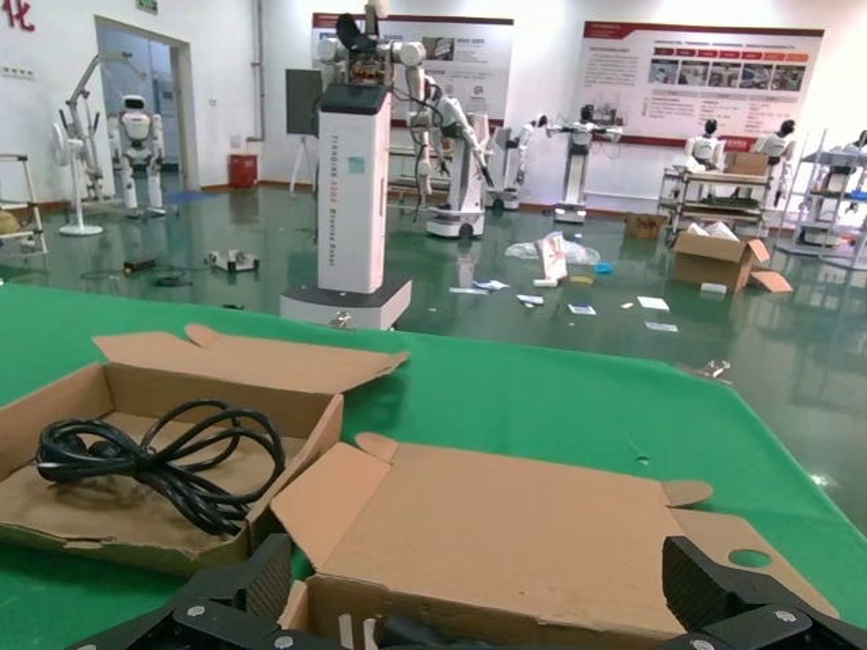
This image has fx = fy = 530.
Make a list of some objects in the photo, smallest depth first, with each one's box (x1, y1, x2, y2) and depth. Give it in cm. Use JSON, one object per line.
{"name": "open brown cardboard box", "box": [271, 433, 834, 649], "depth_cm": 34.6}
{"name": "coiled black cable", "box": [35, 398, 286, 535], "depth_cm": 39.8}
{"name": "open brown cardboard box", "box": [0, 325, 406, 574], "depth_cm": 51.7}
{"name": "white humanoid robot", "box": [280, 1, 425, 329], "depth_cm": 266.9}
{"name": "metal cart", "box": [0, 153, 47, 256], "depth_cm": 420.2}
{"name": "open brown cardboard box", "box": [672, 232, 791, 292], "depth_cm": 436.7}
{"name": "white standing fan", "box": [53, 123, 103, 237], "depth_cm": 477.0}
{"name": "clear plastic bag", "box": [505, 241, 600, 265], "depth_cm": 485.4}
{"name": "white humanoid robot", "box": [752, 119, 797, 207], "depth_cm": 514.3}
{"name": "white humanoid robot", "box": [108, 95, 167, 217], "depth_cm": 521.4}
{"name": "white humanoid robot", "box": [410, 77, 493, 238], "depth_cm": 525.2}
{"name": "white humanoid robot", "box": [672, 119, 725, 200], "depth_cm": 535.5}
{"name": "wall poster board", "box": [576, 22, 824, 150], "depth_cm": 582.8}
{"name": "wall poster board", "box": [312, 14, 513, 126], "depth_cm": 606.2}
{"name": "white humanoid robot", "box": [546, 104, 622, 223], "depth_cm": 618.6}
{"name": "white humanoid robot", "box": [486, 114, 549, 210], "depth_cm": 627.6}
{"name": "red box", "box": [229, 154, 257, 188], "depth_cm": 667.3}

